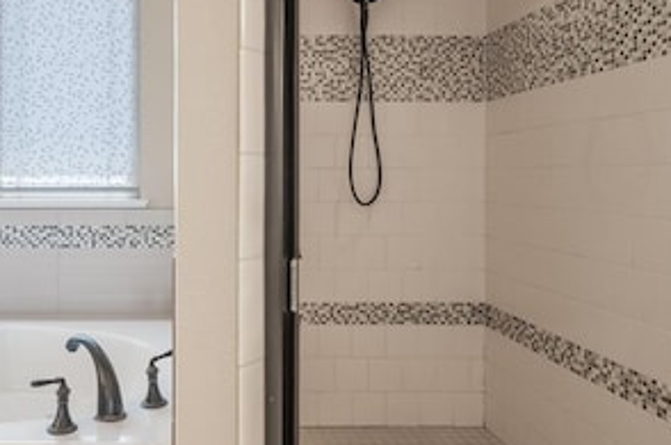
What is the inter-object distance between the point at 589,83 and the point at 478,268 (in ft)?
3.20

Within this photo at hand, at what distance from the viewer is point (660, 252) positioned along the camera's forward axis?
168 centimetres

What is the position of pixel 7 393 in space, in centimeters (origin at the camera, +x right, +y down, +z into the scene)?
(-128, 65, 217)

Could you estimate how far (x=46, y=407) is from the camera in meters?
2.17

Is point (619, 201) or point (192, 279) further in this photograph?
point (619, 201)

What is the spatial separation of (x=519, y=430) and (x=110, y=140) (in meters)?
2.07

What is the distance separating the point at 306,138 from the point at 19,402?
1552 millimetres

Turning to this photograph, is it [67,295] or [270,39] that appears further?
[67,295]

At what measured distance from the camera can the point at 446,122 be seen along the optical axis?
254 centimetres

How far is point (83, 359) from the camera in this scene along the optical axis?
7.04ft

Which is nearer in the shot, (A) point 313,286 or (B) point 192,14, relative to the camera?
(B) point 192,14

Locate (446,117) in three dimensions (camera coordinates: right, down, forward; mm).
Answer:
(472, -481, 2536)

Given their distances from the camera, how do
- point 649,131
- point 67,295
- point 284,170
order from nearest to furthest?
point 284,170 < point 649,131 < point 67,295

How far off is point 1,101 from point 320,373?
1848 millimetres

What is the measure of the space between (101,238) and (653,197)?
2.02 meters

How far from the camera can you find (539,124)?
2.19 m

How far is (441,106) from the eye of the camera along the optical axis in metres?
2.52

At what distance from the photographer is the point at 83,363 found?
2.14 metres

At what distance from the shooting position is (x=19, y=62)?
231cm

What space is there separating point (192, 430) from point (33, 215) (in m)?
1.79

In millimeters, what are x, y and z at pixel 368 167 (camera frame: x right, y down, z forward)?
(129, -257, 2515)

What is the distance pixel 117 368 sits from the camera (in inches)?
83.2

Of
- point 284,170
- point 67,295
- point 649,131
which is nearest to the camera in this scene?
point 284,170
